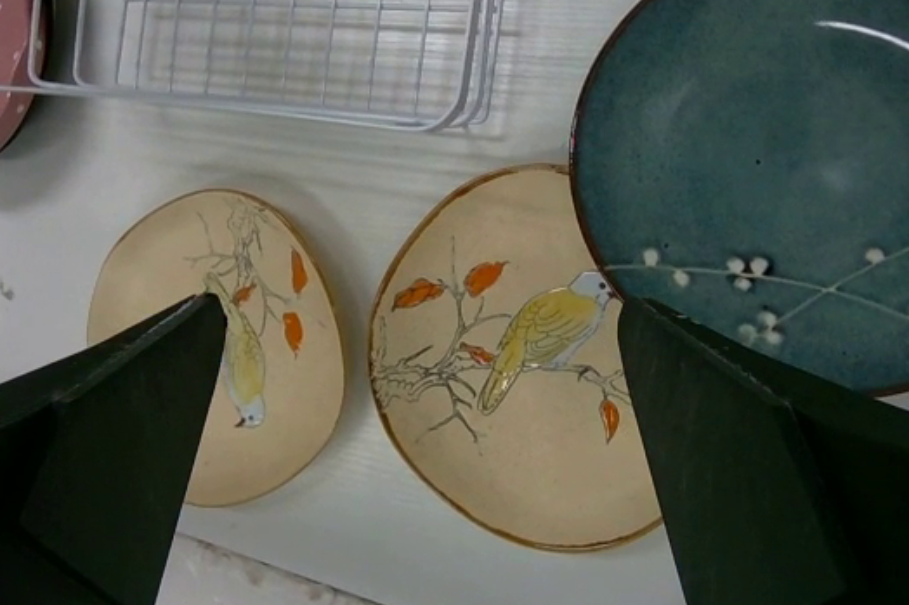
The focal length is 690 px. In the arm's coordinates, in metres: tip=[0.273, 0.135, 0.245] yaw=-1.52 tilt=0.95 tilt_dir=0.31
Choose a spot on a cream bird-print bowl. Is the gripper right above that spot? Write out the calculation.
Cream bird-print bowl: at (498, 382)
Spot straight below the gripper: (572, 271)
Error right in the picture ≈ -0.042 m
Error up in the picture ≈ -0.063 m
Picture right, in the arm's axes = (cos(yaw), sin(yaw)) = (cos(-1.52), sin(-1.52)) = (0.051, -0.999)
Picture up, in the arm's axes = (-sin(yaw), cos(yaw)) = (0.999, 0.051)
Move = error right · picture right + error up · picture up = -0.042 · (0.051, -0.999) + (-0.063) · (0.999, 0.051) = (-0.065, 0.039) m
Goal = tip + move = (0.273, 0.135) + (-0.065, 0.039) = (0.208, 0.174) m
Distance to move = √((-0.065)² + 0.039²) = 0.076 m
Lined up (within 0.02 m)? 0.076 ≥ 0.02, so no
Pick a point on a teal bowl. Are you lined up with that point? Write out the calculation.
Teal bowl: at (776, 139)
Spot straight below the gripper: (572, 271)
Error right in the picture ≈ 0.099 m
Error up in the picture ≈ 0.063 m
Picture right, in the arm's axes = (cos(yaw), sin(yaw)) = (cos(-1.52), sin(-1.52)) = (0.051, -0.999)
Picture up, in the arm's axes = (-sin(yaw), cos(yaw)) = (0.999, 0.051)
Move = error right · picture right + error up · picture up = 0.099 · (0.051, -0.999) + 0.063 · (0.999, 0.051) = (0.068, -0.096) m
Goal = tip + move = (0.273, 0.135) + (0.068, -0.096) = (0.341, 0.039) m
Distance to move = √(0.068² + (-0.096)²) = 0.118 m
Lined up (within 0.02 m)? 0.118 ≥ 0.02, so no
